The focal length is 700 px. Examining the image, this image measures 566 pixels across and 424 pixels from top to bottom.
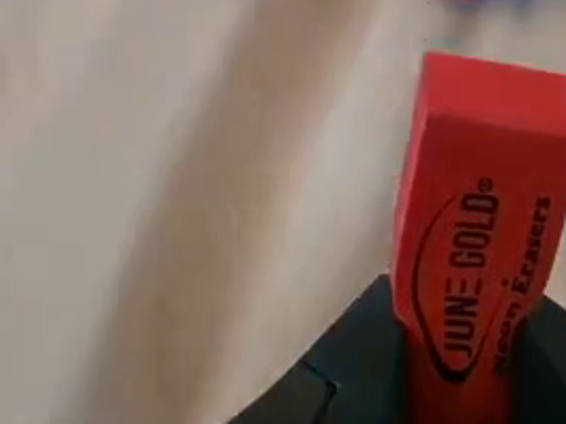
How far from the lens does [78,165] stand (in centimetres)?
24.3

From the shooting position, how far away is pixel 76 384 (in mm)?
227

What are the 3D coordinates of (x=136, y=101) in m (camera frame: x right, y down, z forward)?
(-0.049, -0.038, 0.250)

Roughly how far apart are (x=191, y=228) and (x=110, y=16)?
82 millimetres

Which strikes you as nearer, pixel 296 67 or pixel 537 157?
pixel 537 157

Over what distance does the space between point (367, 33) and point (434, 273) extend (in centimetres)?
19.8

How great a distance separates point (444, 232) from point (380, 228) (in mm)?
168

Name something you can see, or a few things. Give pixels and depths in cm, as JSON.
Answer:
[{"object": "red eraser", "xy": [483, 258], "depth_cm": 7.8}]

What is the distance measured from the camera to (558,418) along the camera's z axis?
6.8 centimetres

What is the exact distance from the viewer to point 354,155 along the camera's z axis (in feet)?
0.823

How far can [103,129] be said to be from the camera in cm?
24.7

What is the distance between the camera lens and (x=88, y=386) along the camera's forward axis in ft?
0.746

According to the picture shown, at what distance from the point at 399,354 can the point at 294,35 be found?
0.200 metres

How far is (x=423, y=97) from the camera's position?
7.6 centimetres

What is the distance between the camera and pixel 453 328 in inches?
3.22

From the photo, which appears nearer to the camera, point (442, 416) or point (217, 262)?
point (442, 416)

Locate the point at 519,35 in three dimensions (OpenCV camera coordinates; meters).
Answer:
(0.095, -0.071, 0.267)
